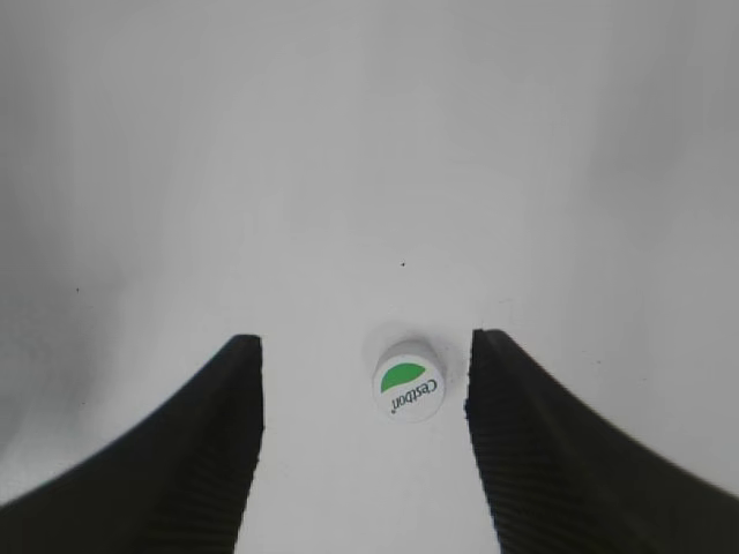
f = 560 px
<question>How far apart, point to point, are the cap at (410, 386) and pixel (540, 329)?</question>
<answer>6 centimetres</answer>
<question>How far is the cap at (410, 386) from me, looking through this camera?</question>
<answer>24 centimetres</answer>
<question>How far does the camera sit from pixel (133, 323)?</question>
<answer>27 centimetres</answer>
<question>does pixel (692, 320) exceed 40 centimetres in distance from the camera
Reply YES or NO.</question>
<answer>NO</answer>
